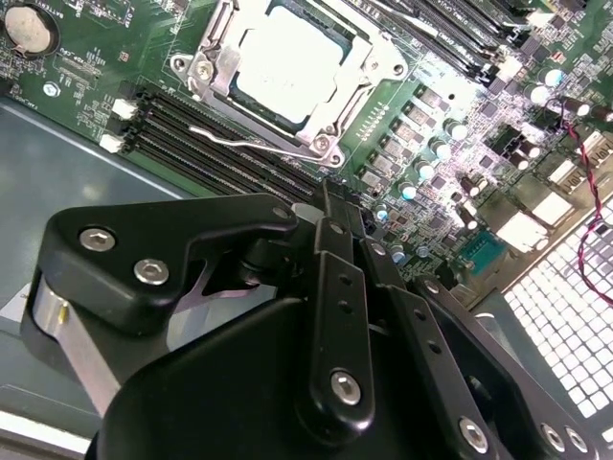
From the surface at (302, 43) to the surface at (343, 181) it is three inches.
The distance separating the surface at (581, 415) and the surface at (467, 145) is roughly five inches.
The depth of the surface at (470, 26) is seven inches.
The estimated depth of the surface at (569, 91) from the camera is eight inches.
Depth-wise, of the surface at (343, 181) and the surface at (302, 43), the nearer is the surface at (302, 43).
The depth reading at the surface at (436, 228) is nine inches.
